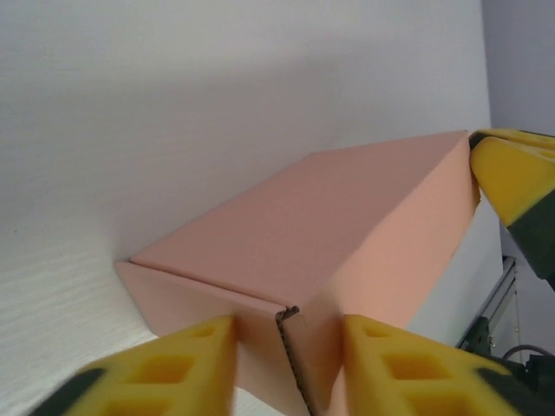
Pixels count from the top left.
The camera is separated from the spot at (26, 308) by 12.4 centimetres.
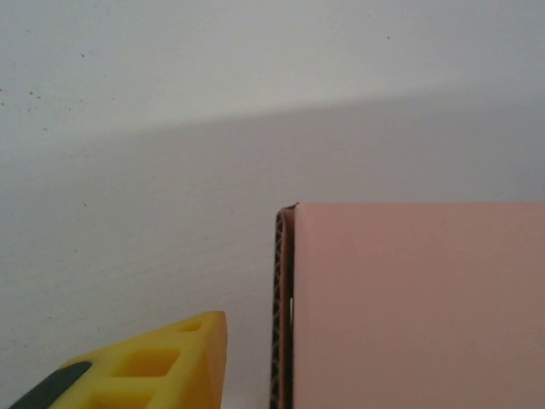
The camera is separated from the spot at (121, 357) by 6.7 centimetres.
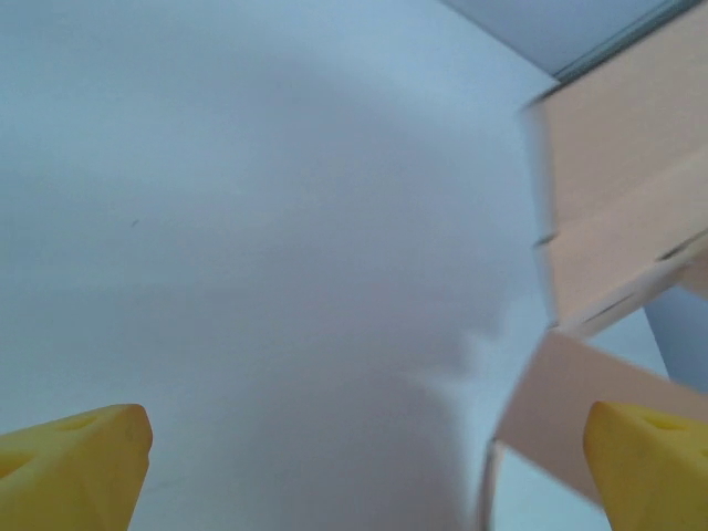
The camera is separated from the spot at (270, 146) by 27.3 centimetres.
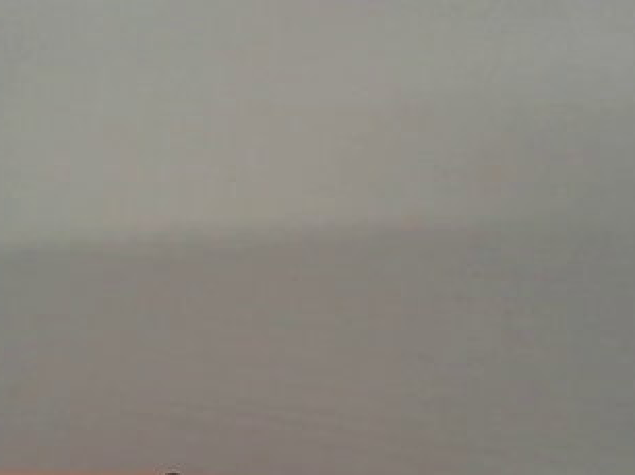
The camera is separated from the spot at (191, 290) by 23.2 centimetres.
